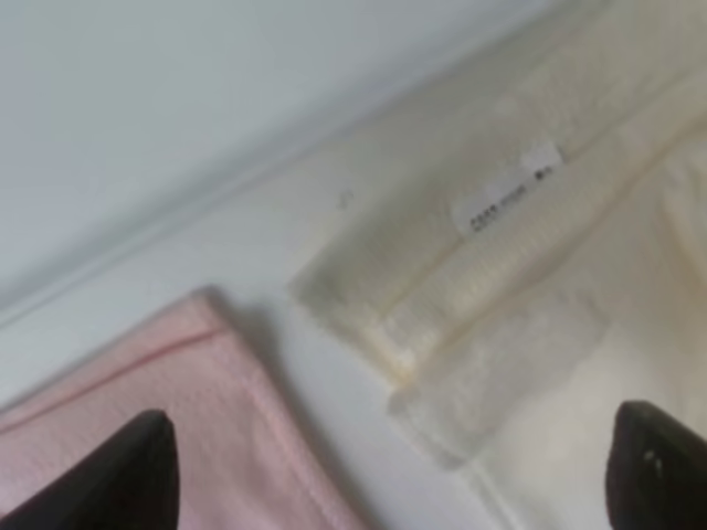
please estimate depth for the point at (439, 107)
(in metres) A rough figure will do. About 0.15 metres.
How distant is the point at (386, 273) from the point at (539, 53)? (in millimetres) About 61 millimetres.
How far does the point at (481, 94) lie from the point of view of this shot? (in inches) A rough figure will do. About 6 inches.
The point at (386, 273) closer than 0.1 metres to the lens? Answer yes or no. No.
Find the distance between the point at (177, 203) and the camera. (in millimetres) About 154 millimetres.
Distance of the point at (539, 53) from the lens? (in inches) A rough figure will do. About 6 inches.
